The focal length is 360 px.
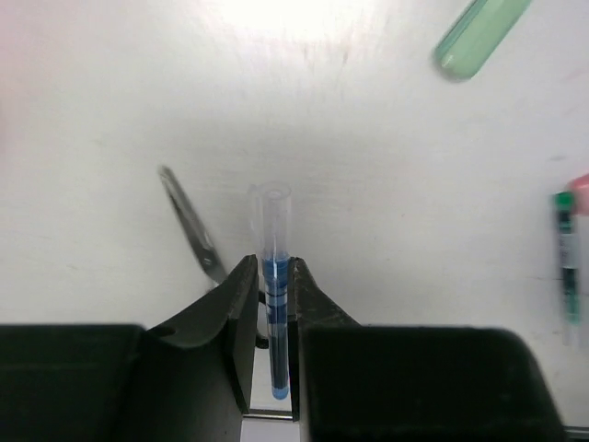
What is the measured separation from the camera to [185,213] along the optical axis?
0.252 metres

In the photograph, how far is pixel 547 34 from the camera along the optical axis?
21.5cm

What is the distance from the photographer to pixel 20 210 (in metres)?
0.249

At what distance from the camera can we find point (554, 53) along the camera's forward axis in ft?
0.720

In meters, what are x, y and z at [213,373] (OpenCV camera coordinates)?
(-0.013, 0.025, 0.061)

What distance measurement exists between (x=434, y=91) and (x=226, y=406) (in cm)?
22.2

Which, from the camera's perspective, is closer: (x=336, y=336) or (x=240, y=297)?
(x=336, y=336)

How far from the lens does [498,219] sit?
260mm

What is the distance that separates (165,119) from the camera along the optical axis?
0.750 ft

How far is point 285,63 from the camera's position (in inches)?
8.59

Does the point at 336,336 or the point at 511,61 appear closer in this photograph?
the point at 336,336

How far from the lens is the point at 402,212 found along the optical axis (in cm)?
25.6

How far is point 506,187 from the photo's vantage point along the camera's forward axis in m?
0.251

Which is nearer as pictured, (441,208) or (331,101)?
(331,101)

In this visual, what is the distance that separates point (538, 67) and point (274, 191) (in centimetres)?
18.3

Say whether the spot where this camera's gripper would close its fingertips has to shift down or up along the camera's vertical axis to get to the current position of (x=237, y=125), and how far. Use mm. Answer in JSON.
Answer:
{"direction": "up", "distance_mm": 80}

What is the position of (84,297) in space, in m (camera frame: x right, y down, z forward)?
(-0.157, 0.057, 0.277)

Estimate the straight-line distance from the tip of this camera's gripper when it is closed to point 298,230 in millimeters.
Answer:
112

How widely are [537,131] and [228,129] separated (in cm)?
20.4

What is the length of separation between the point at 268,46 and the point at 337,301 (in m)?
0.187

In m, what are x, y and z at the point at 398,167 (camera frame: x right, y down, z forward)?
(0.075, -0.039, 0.244)

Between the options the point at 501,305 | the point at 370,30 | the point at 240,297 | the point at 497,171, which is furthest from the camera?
the point at 501,305

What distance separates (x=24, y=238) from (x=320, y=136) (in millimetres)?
223

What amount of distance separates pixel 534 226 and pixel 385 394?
0.291 meters

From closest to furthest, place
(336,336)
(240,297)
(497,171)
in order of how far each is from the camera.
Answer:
(336,336) → (240,297) → (497,171)

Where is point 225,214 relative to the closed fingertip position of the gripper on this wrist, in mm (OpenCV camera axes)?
(-38, -24, 104)

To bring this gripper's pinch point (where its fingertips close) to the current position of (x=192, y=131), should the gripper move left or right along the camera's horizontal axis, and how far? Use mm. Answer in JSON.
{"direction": "left", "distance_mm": 56}
